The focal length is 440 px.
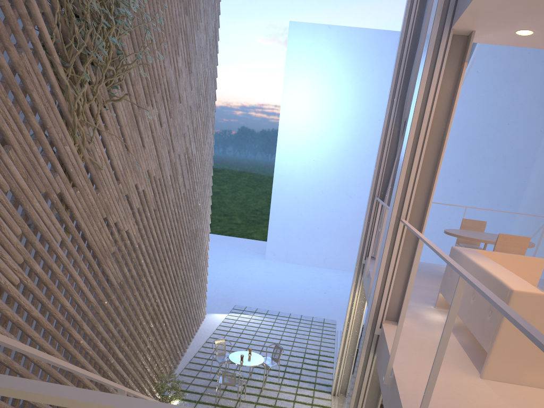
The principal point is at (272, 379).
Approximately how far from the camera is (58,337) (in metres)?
1.96

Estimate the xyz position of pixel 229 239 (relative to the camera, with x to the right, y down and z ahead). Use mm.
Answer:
(-1177, -3851, 12032)

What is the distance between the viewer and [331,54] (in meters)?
8.31

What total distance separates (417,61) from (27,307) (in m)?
3.02

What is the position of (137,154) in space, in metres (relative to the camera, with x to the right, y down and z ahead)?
(-0.83, -1.39, 2.70)

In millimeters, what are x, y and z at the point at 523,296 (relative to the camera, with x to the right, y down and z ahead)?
(872, -288, 1518)

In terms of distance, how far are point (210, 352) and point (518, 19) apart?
4.00m

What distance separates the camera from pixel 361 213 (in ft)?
30.9

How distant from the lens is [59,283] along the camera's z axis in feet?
6.76

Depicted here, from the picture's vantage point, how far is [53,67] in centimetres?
171

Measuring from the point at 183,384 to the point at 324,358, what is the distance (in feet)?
6.47

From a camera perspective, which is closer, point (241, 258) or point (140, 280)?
point (140, 280)

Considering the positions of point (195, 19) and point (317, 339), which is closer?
point (195, 19)

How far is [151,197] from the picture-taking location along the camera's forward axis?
120 inches

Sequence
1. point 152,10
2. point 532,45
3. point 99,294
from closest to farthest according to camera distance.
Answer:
1. point 532,45
2. point 99,294
3. point 152,10

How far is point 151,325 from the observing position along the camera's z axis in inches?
136

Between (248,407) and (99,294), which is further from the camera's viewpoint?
(248,407)

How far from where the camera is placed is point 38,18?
1.55m

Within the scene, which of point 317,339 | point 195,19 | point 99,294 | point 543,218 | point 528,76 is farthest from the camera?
point 528,76

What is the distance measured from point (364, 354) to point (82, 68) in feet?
5.91

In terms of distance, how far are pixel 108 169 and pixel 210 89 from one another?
3.09m

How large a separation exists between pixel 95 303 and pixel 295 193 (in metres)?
8.12

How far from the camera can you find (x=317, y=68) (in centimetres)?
843
